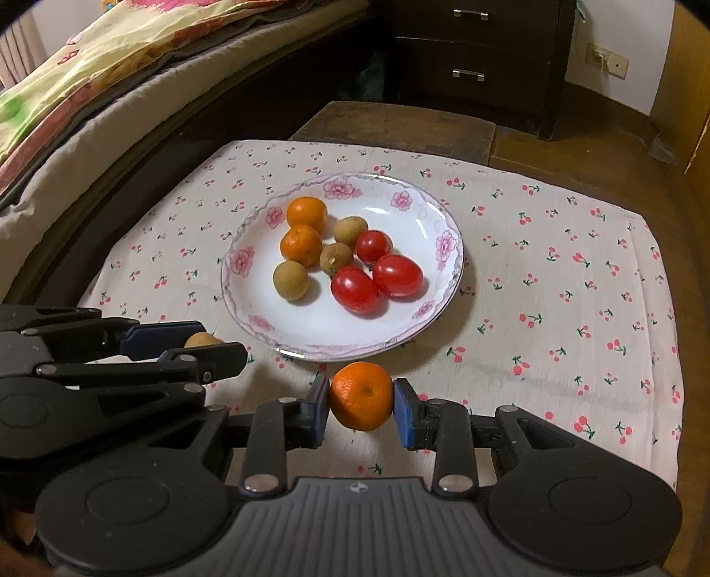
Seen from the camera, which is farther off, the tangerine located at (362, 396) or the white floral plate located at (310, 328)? the white floral plate
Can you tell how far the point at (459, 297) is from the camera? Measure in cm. 24.7 centimeters
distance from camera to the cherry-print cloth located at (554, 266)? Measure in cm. 25.1 centimeters
